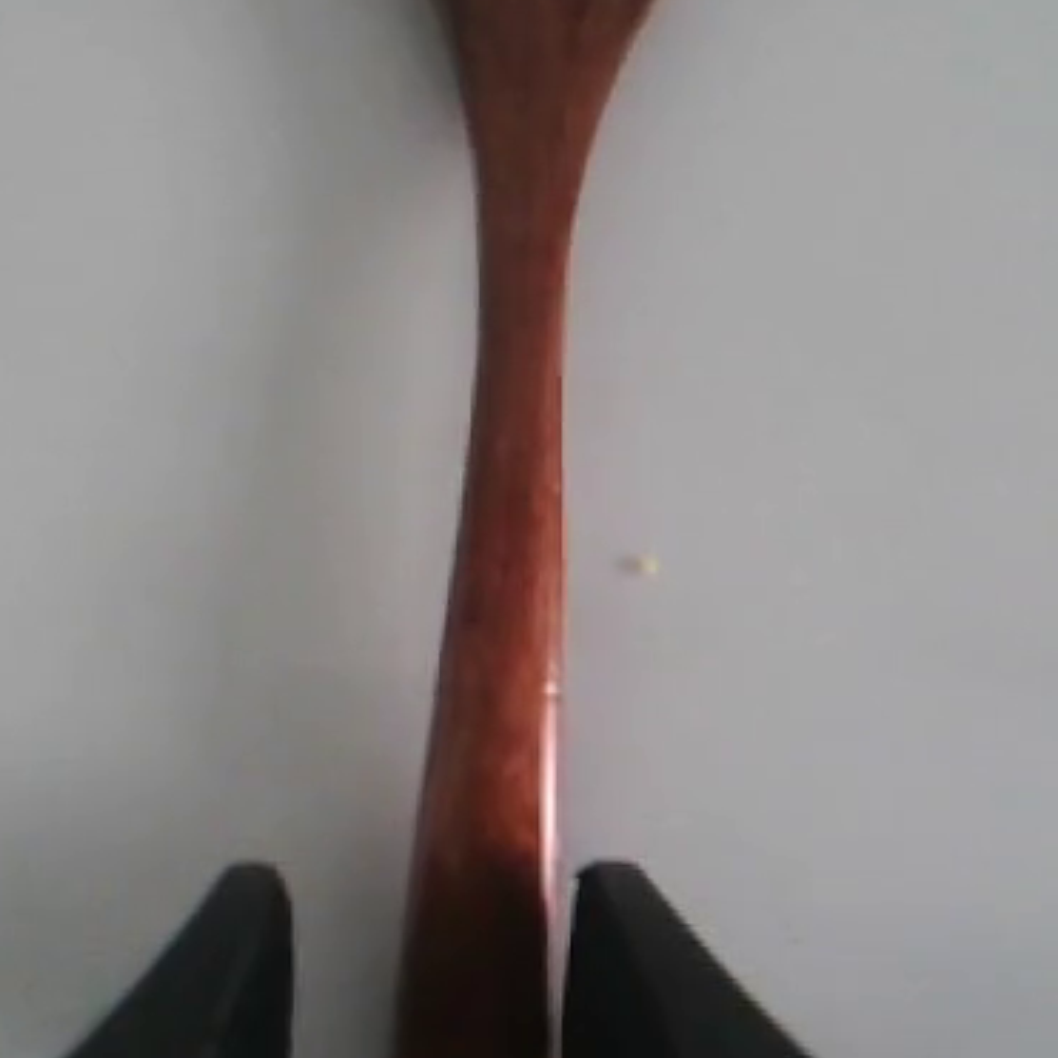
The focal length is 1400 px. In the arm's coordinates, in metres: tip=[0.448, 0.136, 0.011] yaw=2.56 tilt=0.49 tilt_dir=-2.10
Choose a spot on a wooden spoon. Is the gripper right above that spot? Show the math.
Wooden spoon: pixel (540, 35)
Spot straight below the gripper: (436, 957)
Offset right in the picture ≈ 0.009 m
Offset up in the picture ≈ 0.091 m
Picture right, in the arm's axes = (cos(yaw), sin(yaw)) = (cos(2.56), sin(2.56)) = (-0.836, 0.549)
Picture up, in the arm's axes = (-sin(yaw), cos(yaw)) = (-0.549, -0.836)
Move = offset right × picture right + offset up × picture up = 0.009 × (-0.836, 0.549) + 0.091 × (-0.549, -0.836) = (-0.057, -0.071) m
Goal = tip + move = (0.448, 0.136) + (-0.057, -0.071) = (0.391, 0.065) m
Length of the move = √((-0.057)² + (-0.071)²) = 0.091 m
Lined up (within 0.02 m)? 0.091 ≥ 0.02, so no
